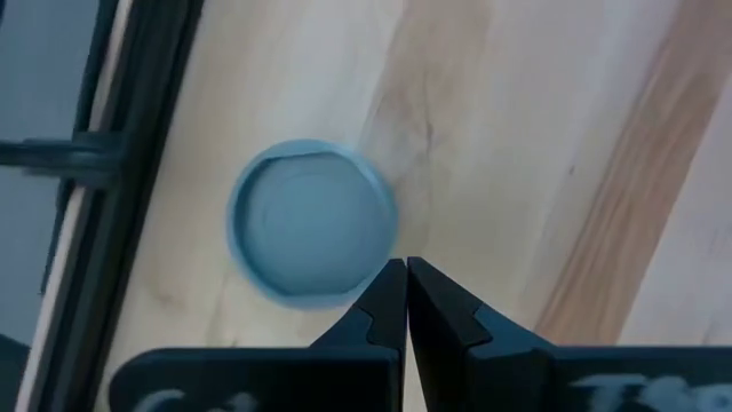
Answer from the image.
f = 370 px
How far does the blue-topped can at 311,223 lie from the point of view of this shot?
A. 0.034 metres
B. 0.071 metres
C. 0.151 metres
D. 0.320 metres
C. 0.151 metres
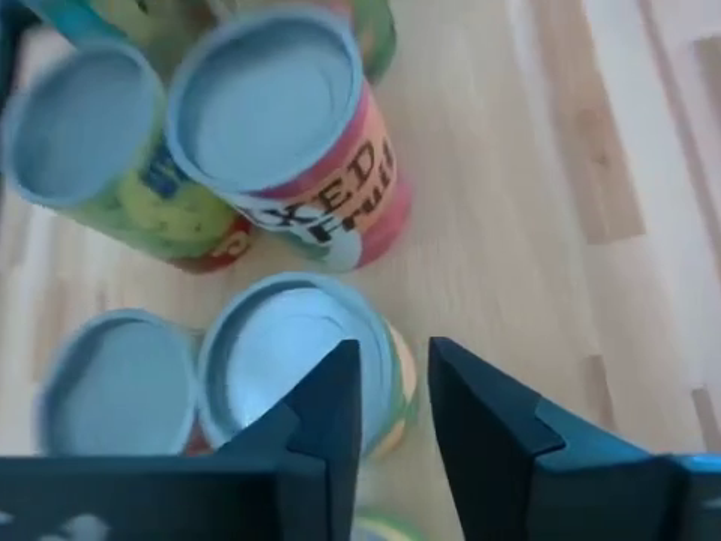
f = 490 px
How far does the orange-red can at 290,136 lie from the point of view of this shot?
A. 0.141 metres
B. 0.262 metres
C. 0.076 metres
A. 0.141 metres
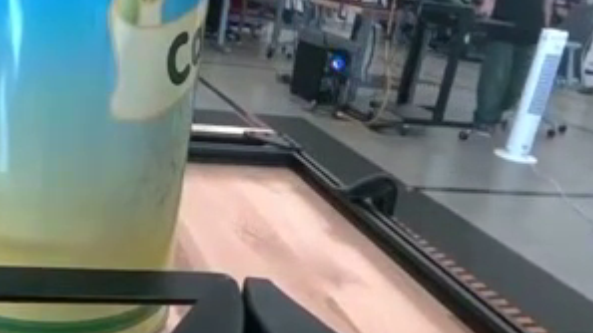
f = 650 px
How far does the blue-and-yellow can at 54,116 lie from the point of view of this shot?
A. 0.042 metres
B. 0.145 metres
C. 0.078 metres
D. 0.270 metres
B. 0.145 metres
